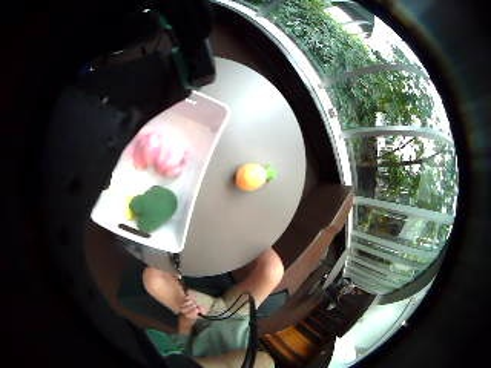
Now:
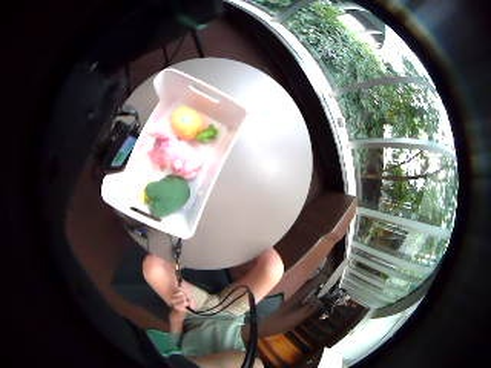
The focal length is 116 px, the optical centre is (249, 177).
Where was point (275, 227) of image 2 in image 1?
[272, 227]
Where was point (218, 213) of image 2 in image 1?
[211, 219]
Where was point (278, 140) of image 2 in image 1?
[267, 136]
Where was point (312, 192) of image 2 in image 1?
[307, 185]
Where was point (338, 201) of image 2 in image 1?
[334, 193]
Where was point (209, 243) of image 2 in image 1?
[205, 249]
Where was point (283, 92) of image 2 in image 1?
[269, 86]
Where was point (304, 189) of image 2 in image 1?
[299, 185]
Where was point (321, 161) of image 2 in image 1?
[314, 154]
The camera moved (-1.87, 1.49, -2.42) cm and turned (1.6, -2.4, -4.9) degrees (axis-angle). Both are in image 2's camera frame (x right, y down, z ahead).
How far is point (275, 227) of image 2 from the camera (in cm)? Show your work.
Match in image 1: (272, 227)
Lens distortion: small
With the camera's turn undone = (272, 227) rotated by (-1.6, 2.4, 4.9) degrees = (273, 233)
Parallax in y = 233 - 227 = 6 px, too small to triangulate
Depth ~ 52.4 cm
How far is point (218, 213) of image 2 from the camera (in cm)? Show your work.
Match in image 1: (211, 219)
Lens distortion: small
With the camera's turn undone = (211, 219) rotated by (-1.6, 2.4, 4.9) degrees = (212, 219)
Parallax in x = 212 - 218 = -6 px, too small to triangulate
Depth ~ 40.6 cm
